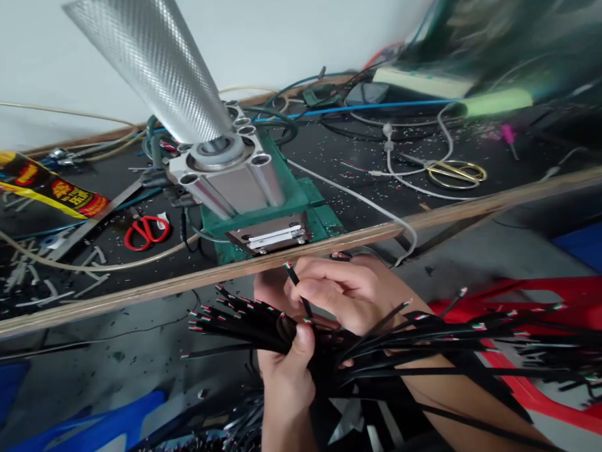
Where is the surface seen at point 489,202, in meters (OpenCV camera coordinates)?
(0.254, -0.044, 0.300)

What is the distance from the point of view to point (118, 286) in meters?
0.279

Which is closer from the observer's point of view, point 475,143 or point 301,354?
point 301,354

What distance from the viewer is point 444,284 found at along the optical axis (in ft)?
3.039

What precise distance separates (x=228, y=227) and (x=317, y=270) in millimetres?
89

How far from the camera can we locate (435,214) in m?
0.292

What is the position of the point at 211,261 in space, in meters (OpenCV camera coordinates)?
(-0.142, 0.074, 0.312)

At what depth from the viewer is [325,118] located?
494 millimetres

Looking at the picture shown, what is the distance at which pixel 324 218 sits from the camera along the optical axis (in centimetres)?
29.8

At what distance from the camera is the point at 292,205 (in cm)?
14.9

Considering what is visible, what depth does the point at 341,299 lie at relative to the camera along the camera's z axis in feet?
0.571

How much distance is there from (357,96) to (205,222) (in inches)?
22.70

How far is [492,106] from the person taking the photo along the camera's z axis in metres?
0.430

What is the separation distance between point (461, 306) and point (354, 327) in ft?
2.409

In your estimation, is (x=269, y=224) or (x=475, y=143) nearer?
(x=269, y=224)

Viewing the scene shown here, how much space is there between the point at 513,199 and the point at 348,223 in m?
0.227

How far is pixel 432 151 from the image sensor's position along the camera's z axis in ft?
1.276

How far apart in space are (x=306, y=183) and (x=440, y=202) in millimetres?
206

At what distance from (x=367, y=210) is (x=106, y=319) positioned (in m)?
1.445

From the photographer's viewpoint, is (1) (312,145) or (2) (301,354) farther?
(1) (312,145)

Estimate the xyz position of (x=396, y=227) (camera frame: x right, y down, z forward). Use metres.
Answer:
(0.124, 0.003, 0.280)
